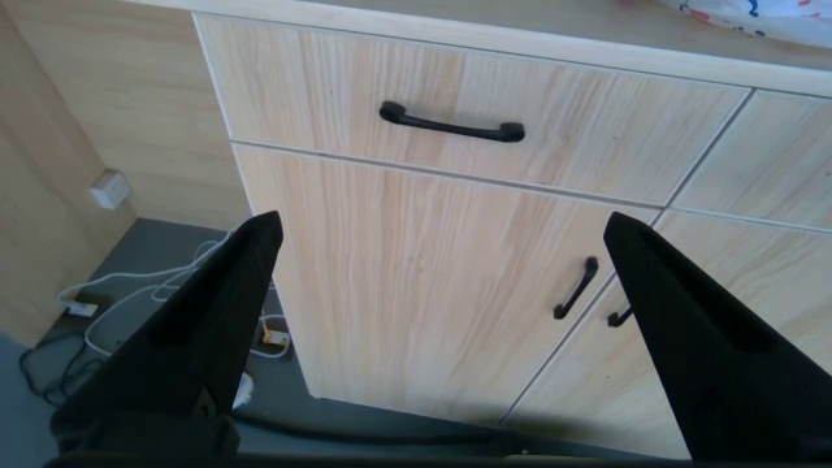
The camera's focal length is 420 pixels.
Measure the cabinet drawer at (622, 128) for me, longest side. 444 mm
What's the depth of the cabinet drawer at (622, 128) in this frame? 370 mm
